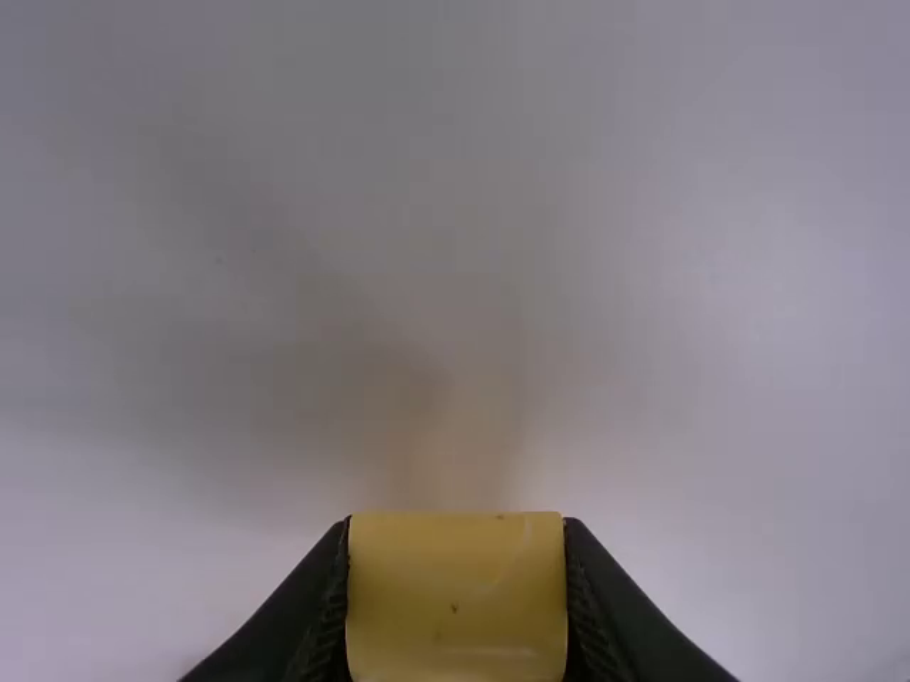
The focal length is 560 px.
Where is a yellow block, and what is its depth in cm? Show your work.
Location: (457, 597)
Endpoints: (349, 597), (565, 597)
Size in pixels = 565 − 349 = 216 px
Real size ≈ 3.0 cm
Distance from the camera = focal length × real size ÷ size in pixels = 560 × 3.0 ÷ 216 = 7.8 cm
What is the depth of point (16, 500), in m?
0.11
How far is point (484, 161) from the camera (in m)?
0.08
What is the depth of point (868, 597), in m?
0.18
